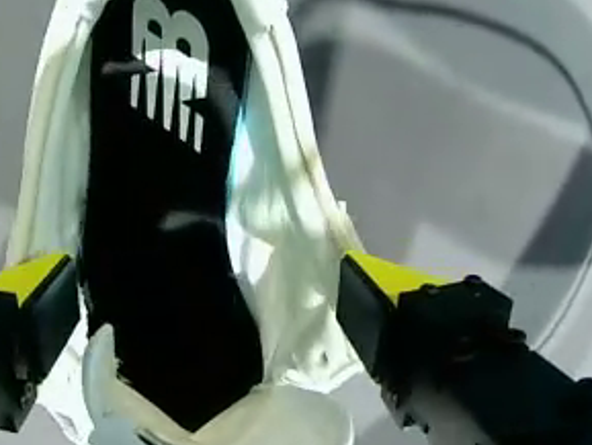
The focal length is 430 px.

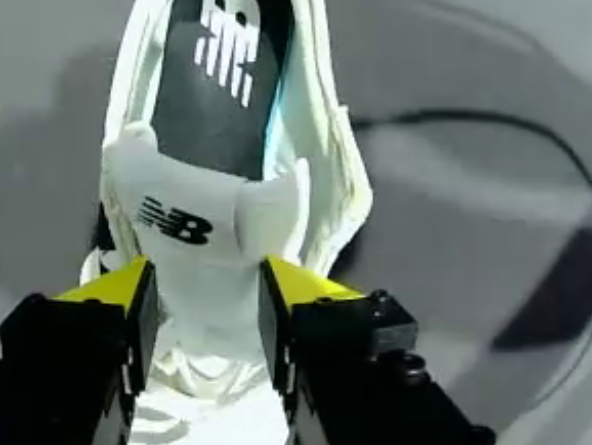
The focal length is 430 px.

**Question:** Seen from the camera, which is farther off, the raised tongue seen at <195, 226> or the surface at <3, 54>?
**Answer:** surface at <3, 54>

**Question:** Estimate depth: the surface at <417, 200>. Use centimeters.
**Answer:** 26.9

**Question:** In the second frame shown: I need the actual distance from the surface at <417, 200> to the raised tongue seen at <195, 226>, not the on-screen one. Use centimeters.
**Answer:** 18.1

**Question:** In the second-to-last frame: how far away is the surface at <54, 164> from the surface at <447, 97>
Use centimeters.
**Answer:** 22.1

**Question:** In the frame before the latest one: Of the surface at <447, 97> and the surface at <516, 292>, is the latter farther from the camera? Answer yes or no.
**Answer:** Yes

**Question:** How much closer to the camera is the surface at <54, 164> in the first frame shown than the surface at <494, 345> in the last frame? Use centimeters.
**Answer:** 20.1

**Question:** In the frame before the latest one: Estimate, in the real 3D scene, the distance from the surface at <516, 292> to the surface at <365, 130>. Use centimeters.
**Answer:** 20.0

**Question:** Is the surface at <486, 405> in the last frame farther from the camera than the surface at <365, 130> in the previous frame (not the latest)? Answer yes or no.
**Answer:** Yes

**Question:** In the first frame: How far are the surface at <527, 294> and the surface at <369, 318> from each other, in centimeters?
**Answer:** 28.8

